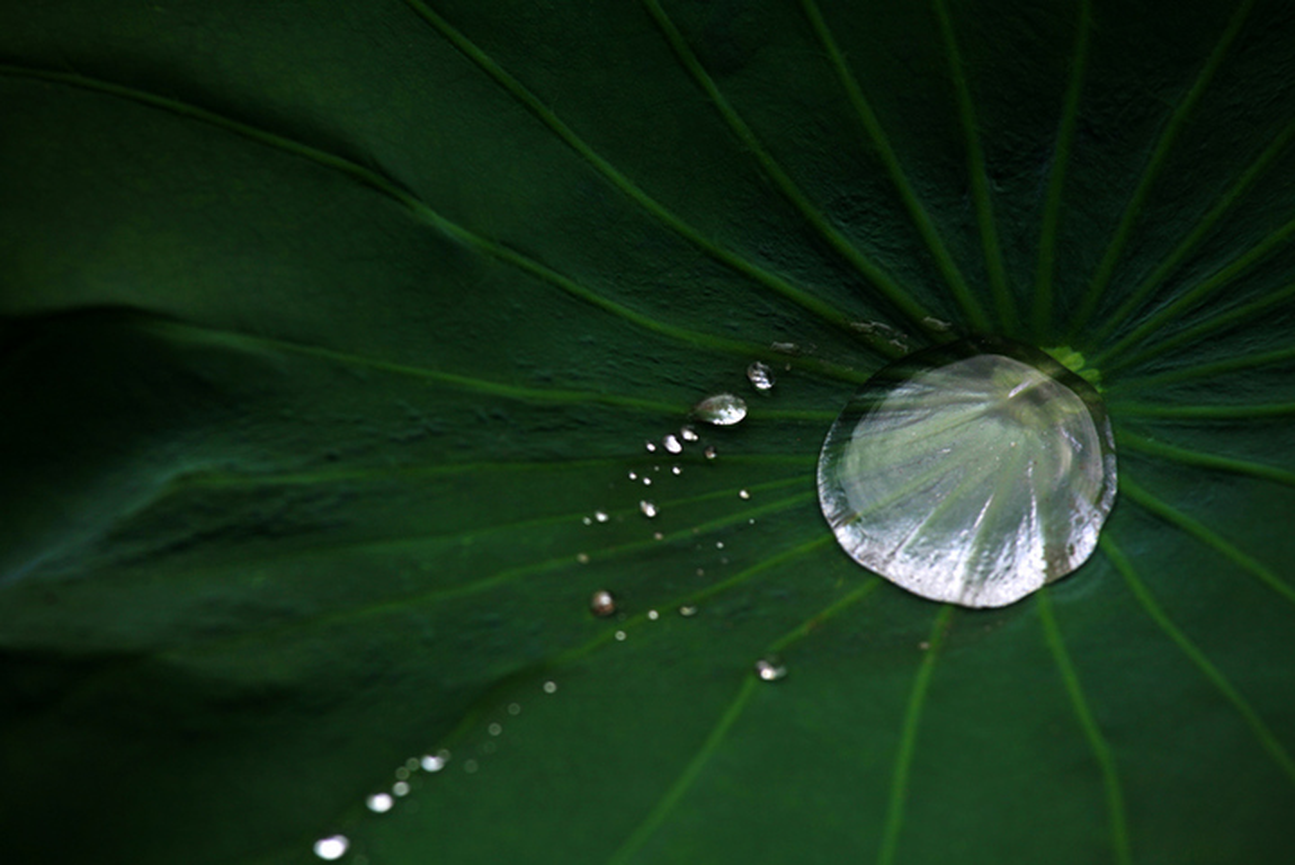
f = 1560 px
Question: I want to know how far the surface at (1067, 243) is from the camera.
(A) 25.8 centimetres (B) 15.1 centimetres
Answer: A

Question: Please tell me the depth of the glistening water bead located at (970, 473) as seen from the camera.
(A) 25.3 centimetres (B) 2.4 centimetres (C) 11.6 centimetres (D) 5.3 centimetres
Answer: A

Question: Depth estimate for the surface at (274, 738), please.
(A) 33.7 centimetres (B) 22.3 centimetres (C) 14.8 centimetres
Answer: B

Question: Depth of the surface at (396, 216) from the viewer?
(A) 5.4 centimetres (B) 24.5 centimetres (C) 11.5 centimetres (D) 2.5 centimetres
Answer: B

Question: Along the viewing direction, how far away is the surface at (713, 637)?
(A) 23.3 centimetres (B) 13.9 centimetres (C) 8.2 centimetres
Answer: A

